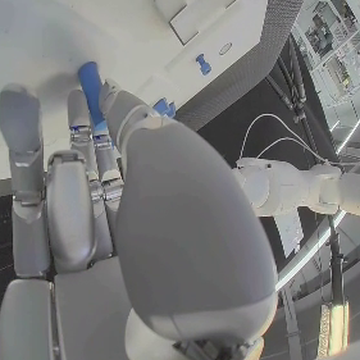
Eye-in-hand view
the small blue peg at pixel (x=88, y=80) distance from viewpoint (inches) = 4.0
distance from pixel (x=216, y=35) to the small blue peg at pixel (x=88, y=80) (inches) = 6.3
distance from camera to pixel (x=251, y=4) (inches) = 6.4
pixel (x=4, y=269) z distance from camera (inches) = 16.9
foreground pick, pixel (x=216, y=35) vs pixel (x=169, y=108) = pixel (x=216, y=35)
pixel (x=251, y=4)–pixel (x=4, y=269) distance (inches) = 37.7
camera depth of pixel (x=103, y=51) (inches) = 4.4
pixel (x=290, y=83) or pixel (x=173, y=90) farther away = pixel (x=290, y=83)
